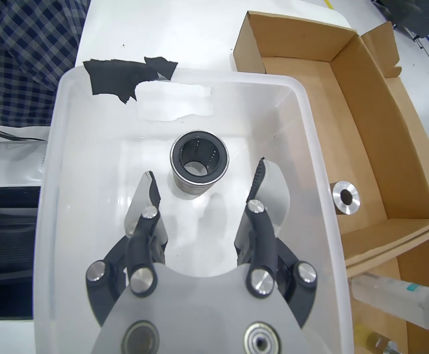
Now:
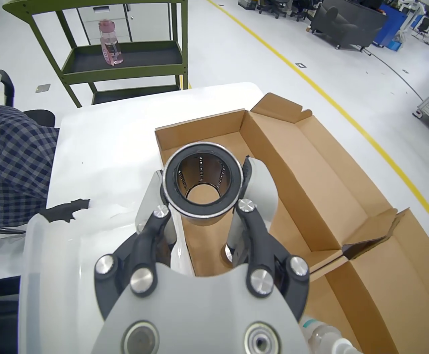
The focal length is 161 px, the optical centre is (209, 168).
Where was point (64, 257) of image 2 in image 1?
[101, 163]
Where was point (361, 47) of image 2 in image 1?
[415, 36]
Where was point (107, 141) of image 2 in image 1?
[158, 25]
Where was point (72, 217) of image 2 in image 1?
[133, 94]
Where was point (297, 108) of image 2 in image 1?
[395, 58]
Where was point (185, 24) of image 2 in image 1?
out of view
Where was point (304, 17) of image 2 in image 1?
out of view
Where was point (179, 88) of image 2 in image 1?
hidden
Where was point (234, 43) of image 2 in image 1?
out of view
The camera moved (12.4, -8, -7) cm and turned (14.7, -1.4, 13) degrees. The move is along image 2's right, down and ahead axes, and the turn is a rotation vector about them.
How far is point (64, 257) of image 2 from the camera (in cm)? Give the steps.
Match in image 1: (101, 163)
Lens distortion: too large to triangulate
Depth by eye ≈ 24.8 cm
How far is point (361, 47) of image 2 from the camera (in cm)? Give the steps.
Match in image 1: (415, 36)
Lens distortion: too large to triangulate
Depth by eye ≈ 230.1 cm
